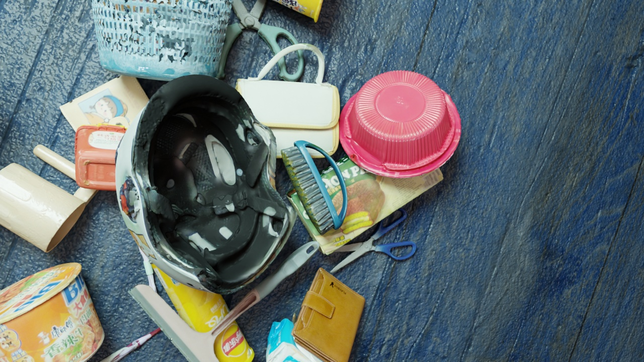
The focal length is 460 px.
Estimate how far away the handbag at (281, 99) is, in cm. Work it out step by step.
Opposite edges: (273, 56), (333, 154)
Physical size across the view ≈ 17.6 cm
Size in pixels = sqrt((333 - 273)^2 + (154 - 56)^2) = 115 px
Distance = focal length * physical size / size in pixels = 460 * 17.6 / 115 = 70.4 cm
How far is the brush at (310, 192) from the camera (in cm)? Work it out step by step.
Opposite edges: (299, 140), (339, 228)
Physical size across the view ≈ 14.2 cm
Size in pixels = sqrt((339 - 299)^2 + (228 - 140)^2) = 97 px
Distance = focal length * physical size / size in pixels = 460 * 14.2 / 97 = 67.3 cm
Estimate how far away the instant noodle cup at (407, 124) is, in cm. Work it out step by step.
Opposite edges: (339, 123), (460, 123)
Physical size across the view ≈ 18.6 cm
Size in pixels = 460 - 339 = 121 px
Distance = focal length * physical size / size in pixels = 460 * 18.6 / 121 = 70.7 cm
